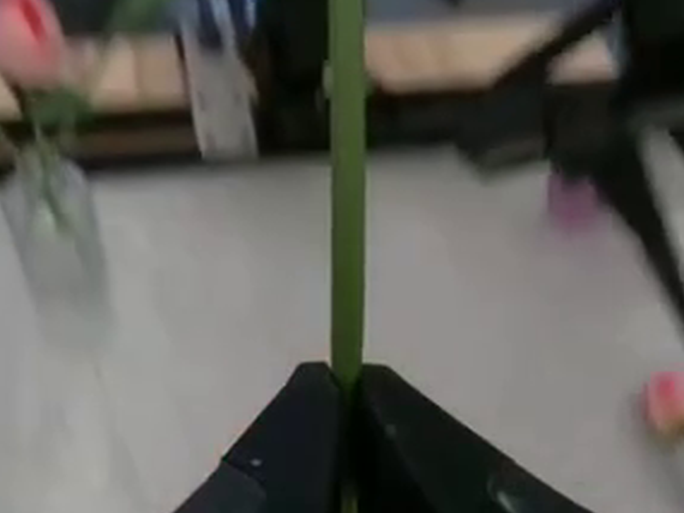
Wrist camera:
viewer distance to pixel 226,336 ... 0.558 m
viewer distance to pixel 277,279 ... 0.597 m
viewer distance to pixel 442,291 ... 0.608 m
viewer distance to pixel 440,293 ... 0.606 m
viewer distance to pixel 306,56 ... 0.592 m
